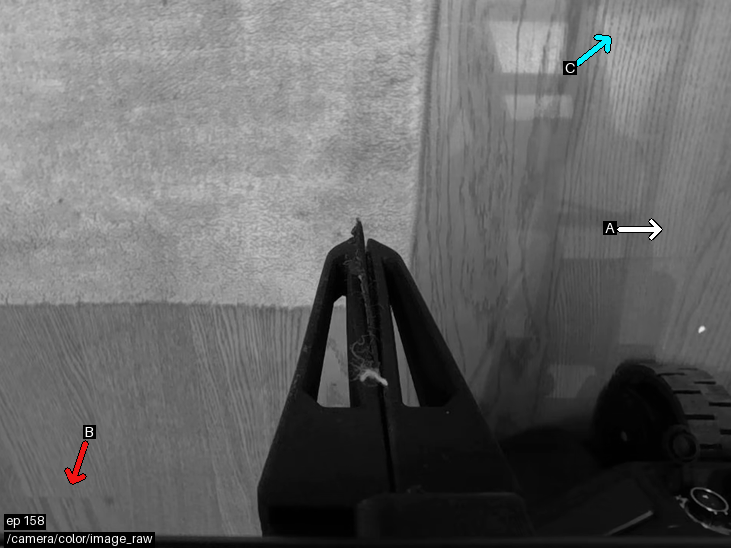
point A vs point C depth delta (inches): 2.8
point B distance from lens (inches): 23.5
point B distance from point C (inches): 30.0
